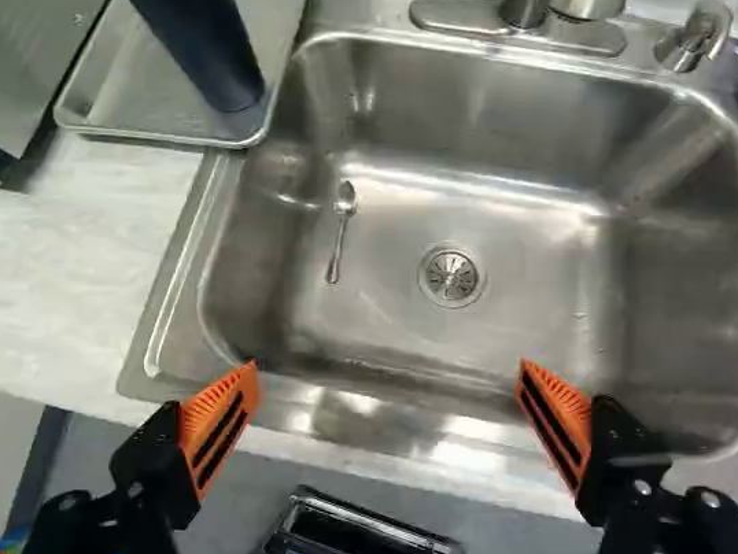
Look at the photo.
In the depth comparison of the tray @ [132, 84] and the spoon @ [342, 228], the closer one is the tray.
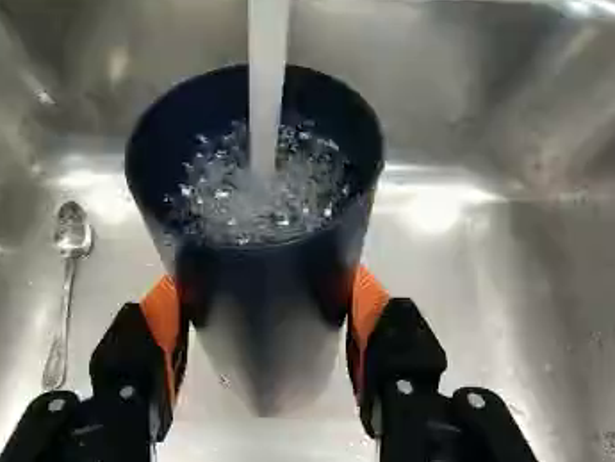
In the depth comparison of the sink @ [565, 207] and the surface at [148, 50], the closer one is the surface at [148, 50].
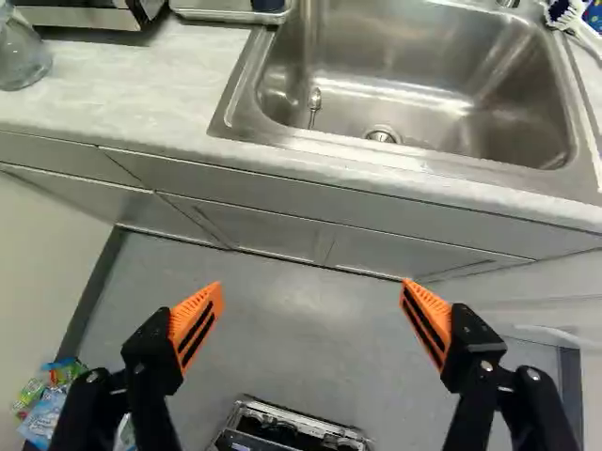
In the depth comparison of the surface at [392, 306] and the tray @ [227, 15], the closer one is the tray @ [227, 15].
